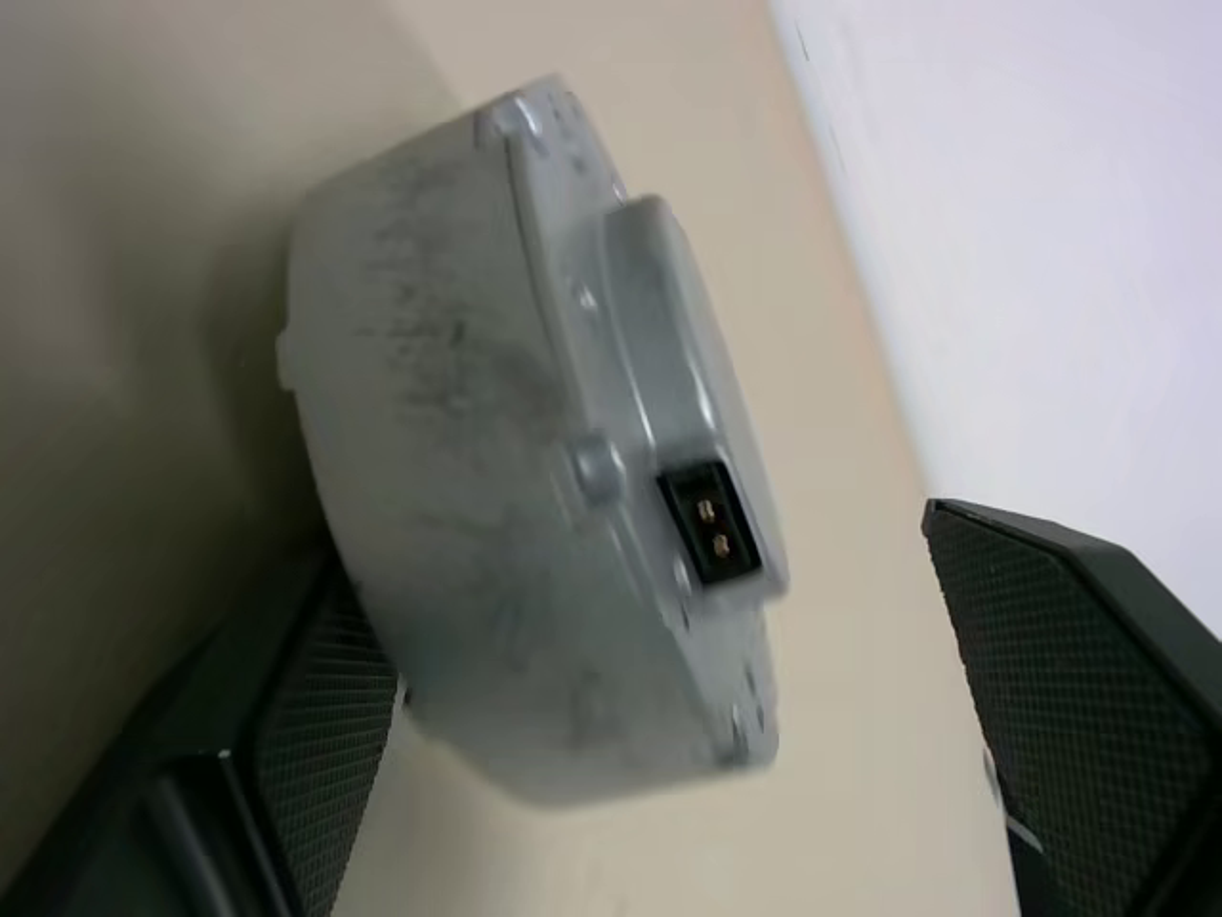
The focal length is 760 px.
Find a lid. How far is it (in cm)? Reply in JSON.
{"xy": [516, 461], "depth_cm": 6.3}
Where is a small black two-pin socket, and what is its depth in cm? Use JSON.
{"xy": [713, 533], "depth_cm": 7.7}
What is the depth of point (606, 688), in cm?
7.6
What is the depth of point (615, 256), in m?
0.081
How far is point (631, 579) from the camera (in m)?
0.072
